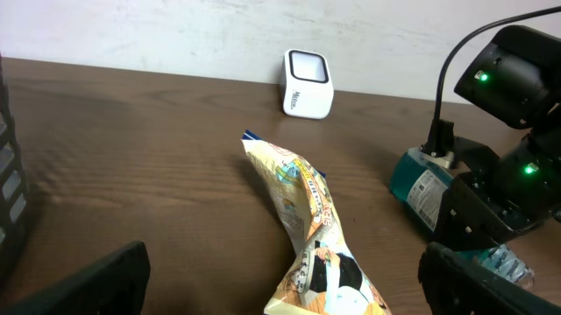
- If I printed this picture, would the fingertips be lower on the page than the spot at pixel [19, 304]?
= no
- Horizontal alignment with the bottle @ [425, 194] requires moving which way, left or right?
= right
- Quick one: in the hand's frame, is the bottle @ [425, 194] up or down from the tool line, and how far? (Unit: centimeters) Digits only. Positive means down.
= 11.1
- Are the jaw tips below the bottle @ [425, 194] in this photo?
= yes
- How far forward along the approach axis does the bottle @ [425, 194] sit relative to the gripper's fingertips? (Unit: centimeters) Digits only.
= 20.6
